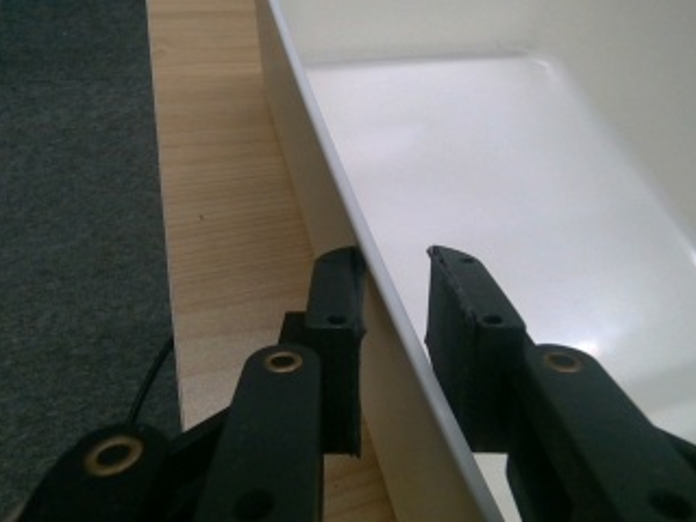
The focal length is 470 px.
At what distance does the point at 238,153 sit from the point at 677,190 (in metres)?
0.212

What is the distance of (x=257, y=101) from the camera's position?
0.246m

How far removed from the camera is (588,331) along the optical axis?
0.197 metres

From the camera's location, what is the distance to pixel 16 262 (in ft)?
2.726

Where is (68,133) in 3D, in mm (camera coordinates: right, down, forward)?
(-594, -271, 994)

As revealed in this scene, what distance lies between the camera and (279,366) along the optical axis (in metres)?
0.069

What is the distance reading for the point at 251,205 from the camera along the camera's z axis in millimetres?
210

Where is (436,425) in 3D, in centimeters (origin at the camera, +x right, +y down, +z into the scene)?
(1.5, 2.7, 7.8)

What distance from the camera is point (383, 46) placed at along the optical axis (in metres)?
0.265

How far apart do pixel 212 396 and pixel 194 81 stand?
0.168 meters

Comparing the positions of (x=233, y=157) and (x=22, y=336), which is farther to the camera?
(x=22, y=336)

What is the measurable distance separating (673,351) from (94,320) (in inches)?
32.60

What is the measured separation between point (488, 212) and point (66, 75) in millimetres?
1186

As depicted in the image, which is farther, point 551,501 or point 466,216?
point 466,216

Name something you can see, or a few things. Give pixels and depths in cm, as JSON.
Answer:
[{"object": "bin", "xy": [538, 185], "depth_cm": 24.3}]

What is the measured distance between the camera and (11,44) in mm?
1106

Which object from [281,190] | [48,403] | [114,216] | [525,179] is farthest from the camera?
[114,216]

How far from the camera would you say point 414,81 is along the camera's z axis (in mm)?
270
